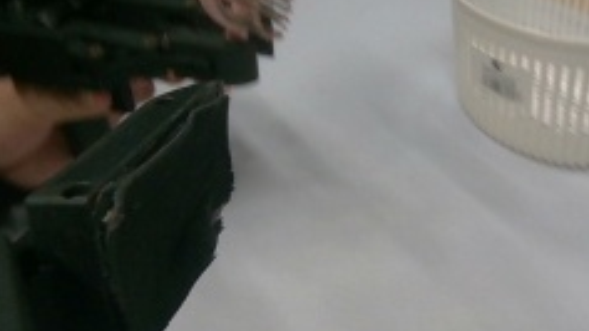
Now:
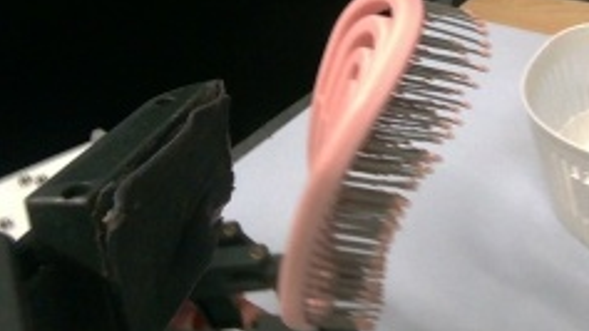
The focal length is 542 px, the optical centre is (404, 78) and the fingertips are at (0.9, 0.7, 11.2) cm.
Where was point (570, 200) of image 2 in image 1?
[467, 71]
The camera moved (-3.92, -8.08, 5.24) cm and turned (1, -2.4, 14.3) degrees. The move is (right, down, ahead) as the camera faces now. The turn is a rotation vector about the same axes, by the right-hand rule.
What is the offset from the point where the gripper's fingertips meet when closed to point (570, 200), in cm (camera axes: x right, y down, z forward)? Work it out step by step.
In image 1: (467, 71)
Lens distortion: small
With the camera's turn undone = (467, 71) rotated by (-1, 2.4, -14.3) degrees = (487, 62)
Shift in y = 62 - 200 = -138 px
Pixels from centre = 62 - 78 = -16 px
Depth = (focal length * move down - pixels from centre * move ahead) / shift = (542 * (-8.08) - (-16) * 5.24) / (-138) = (-4379.36 - (-83.84)) / (-138) = -4295.52 / (-138) = 31.1 cm
Right of the camera = (x - centre x) * depth / focal length = (570 - 404) * 31.1 / 542 = 9.5 cm
Down from the camera = (y - centre y) * depth / focal length = (200 - 78) * 31.1 / 542 = 7.0 cm
Offset = (right, down, depth) - fingertips = (9.5, 7.0, 31.1) - (0.9, 0.7, 11.2) = (8.6, 6.3, 19.9) cm
Would closing now pinch that exact spot? no
